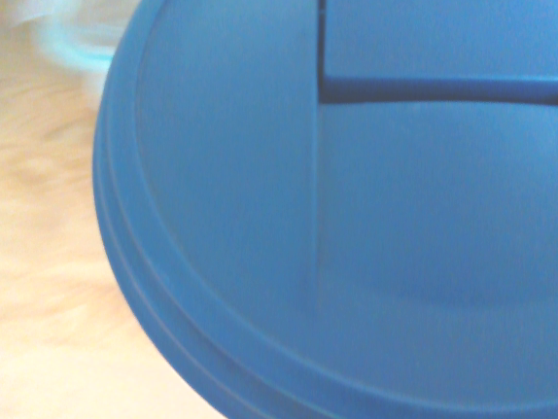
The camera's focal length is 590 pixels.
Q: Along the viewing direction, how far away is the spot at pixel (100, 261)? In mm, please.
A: About 400 mm.
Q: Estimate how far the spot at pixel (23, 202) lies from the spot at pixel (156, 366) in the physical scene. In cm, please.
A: About 14.8 cm.
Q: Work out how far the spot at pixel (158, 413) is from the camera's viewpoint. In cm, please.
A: About 36.9 cm.
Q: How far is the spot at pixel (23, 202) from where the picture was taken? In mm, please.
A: About 412 mm.
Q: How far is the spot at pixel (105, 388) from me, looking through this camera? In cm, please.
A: About 37.3 cm.
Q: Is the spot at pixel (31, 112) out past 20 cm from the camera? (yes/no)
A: Yes.
